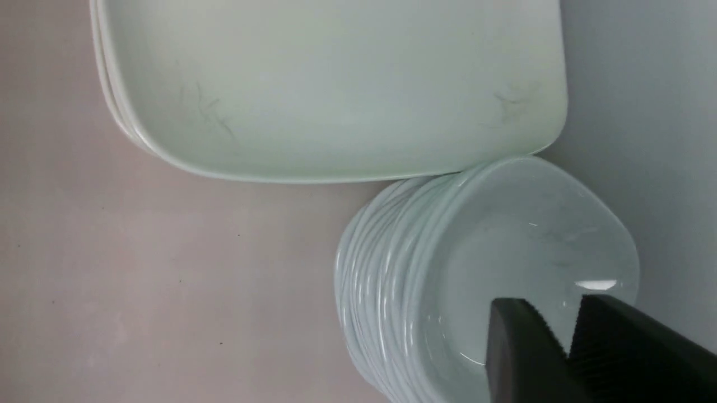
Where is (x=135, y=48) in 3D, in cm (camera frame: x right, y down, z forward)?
(-8.7, -6.2, 19.7)

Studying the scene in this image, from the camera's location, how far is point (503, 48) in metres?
0.275

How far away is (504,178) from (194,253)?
0.163 metres

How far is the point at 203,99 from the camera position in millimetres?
208

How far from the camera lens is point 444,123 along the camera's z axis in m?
0.259

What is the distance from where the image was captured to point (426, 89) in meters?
0.257

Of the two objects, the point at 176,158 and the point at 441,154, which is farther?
the point at 441,154

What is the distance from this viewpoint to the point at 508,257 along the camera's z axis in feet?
0.858

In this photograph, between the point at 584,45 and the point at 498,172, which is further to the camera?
the point at 584,45

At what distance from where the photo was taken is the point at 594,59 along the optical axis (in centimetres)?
29.7

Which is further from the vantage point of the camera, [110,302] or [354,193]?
[354,193]

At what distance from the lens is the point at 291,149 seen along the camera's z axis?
0.224 meters

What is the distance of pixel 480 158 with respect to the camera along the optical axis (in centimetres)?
26.1

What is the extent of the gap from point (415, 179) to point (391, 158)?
0.031m

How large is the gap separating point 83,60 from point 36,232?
8.6 centimetres

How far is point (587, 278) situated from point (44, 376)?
27.2cm

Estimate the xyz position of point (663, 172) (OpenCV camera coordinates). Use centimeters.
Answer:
(15.8, -1.9, 26.5)

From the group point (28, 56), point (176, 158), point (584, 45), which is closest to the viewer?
point (176, 158)

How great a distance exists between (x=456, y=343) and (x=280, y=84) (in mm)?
147

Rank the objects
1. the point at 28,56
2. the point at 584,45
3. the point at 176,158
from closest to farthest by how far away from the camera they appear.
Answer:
the point at 176,158
the point at 28,56
the point at 584,45

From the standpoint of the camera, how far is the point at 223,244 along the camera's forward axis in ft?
0.906

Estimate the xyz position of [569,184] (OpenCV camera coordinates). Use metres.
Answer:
(0.103, -0.011, 0.250)

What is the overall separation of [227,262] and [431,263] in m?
0.119
